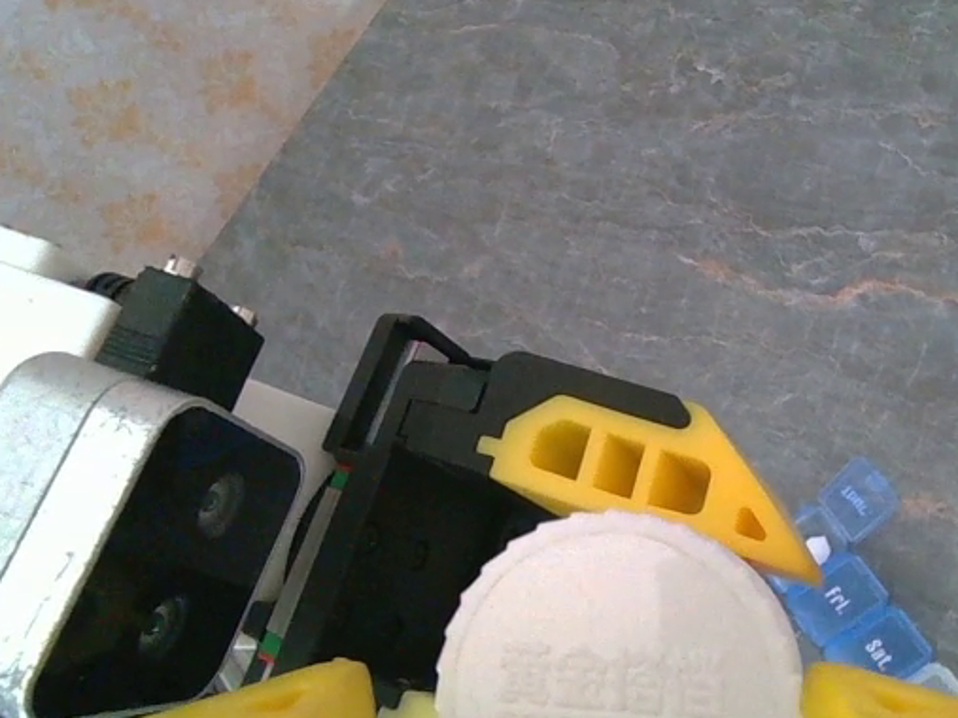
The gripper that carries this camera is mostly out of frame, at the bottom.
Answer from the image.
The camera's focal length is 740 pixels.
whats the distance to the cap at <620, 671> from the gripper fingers 1.6 cm
